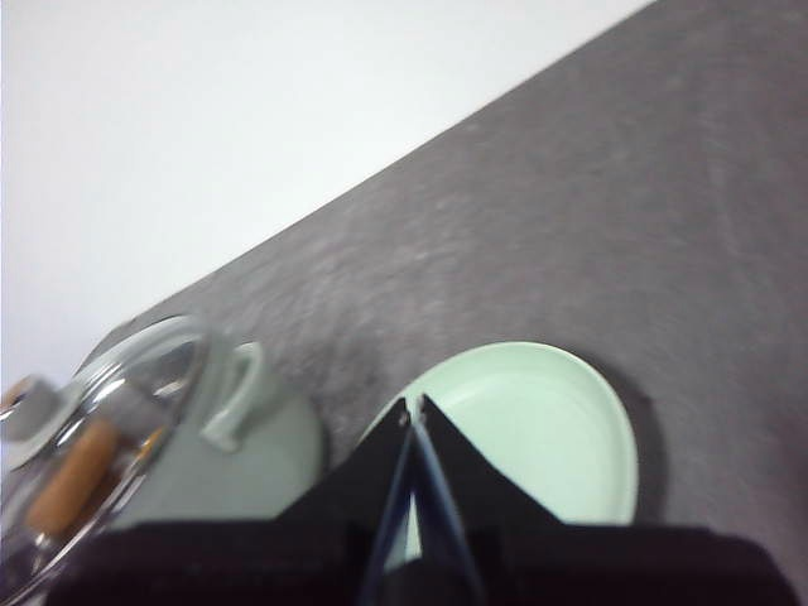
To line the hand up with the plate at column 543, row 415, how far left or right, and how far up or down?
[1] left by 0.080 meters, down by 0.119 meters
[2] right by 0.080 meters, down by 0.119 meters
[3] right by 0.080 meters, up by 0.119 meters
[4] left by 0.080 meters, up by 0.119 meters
[2] right by 0.080 meters, down by 0.119 meters

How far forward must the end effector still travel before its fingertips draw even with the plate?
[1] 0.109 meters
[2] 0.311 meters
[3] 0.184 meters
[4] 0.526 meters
[3] 0.184 meters

